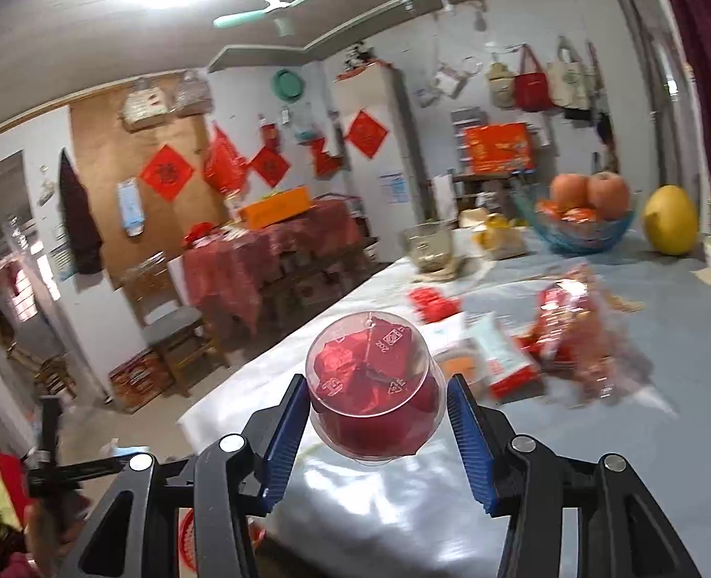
Please tell me the depth of the white-covered table at (430, 511) as seen from the camera. I need it in meters. Answer: 0.18
Depth reading at the surface at (475, 116)? I need it in meters. Answer: 2.04
Which is farther from the spot the photo was taken from, the red bag at (578, 331) or the surface at (263, 230)? Answer: surface at (263, 230)
Find the distance between the fruit bowl and the camera. I need it in meters. Answer: 0.45
